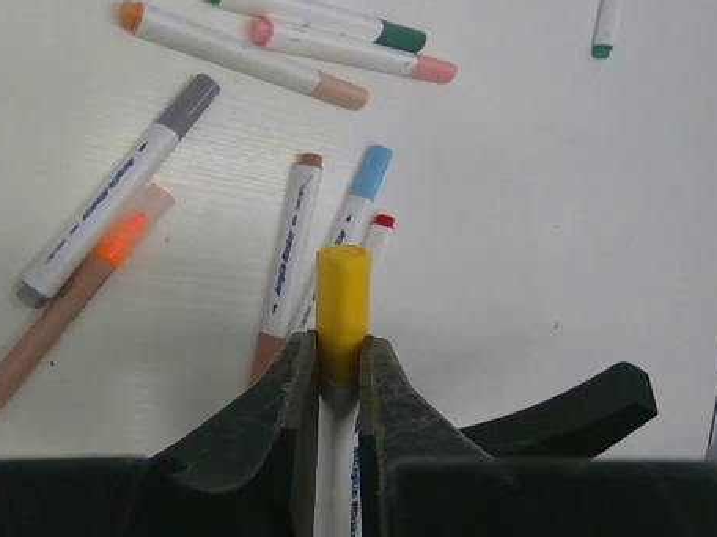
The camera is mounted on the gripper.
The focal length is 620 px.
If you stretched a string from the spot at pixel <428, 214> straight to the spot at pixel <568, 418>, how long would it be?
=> 17.9 cm.
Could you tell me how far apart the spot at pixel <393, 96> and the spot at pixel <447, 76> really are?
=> 3.7 cm.
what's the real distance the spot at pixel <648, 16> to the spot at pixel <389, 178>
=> 27.2 cm.
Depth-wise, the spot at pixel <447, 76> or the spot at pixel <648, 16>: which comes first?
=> The spot at pixel <447, 76>.
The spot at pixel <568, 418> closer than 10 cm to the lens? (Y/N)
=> N.
